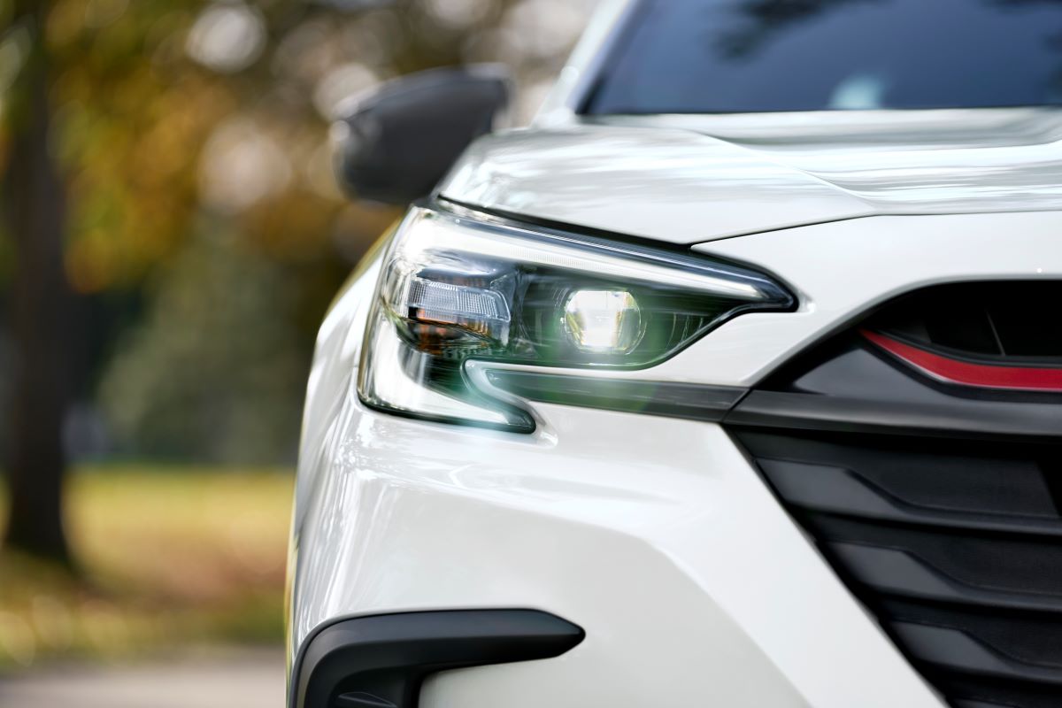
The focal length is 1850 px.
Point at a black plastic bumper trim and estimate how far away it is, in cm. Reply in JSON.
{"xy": [622, 393], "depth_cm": 169.3}
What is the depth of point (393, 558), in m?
1.690
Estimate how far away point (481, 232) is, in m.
1.817
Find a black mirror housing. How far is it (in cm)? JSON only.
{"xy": [416, 131], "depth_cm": 243.1}
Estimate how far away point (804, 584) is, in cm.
160.4
